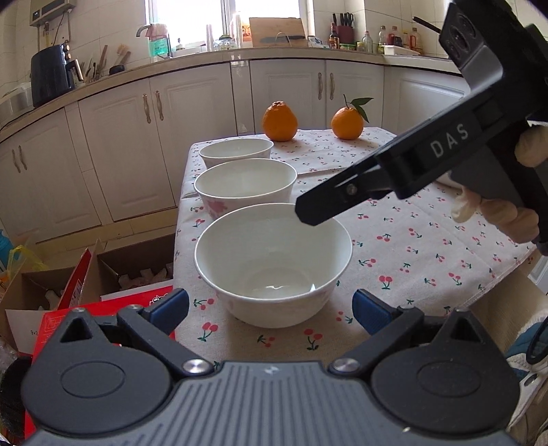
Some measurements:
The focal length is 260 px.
**distance from camera to the surface at column 238, row 25 in millimeters?**
1192 mm

**What's farther from the viewpoint: the surface at column 119, row 237 or the surface at column 122, row 90?**
the surface at column 119, row 237

**how far away is the surface at column 314, row 381 from the camera in this shot
In millimeters, please.**
52 mm

**How far does the surface at column 244, row 35 lie from the point of view of this shot in millimeters?**
1236 mm

**How far do you reckon the surface at column 129, row 252 is from the surface at column 122, row 90 in millimeters?**
772 mm

**Need to know if the surface at column 176, row 162 is further from the camera than the surface at column 129, row 252. (yes/no)**
yes

**Estimate the true distance between the surface at column 176, row 162 and the surface at column 238, row 25. In millimeters, please.**
970 mm

**Distance of the surface at column 119, row 237 relative to the surface at column 244, row 35 in millimeters?**
1419 mm

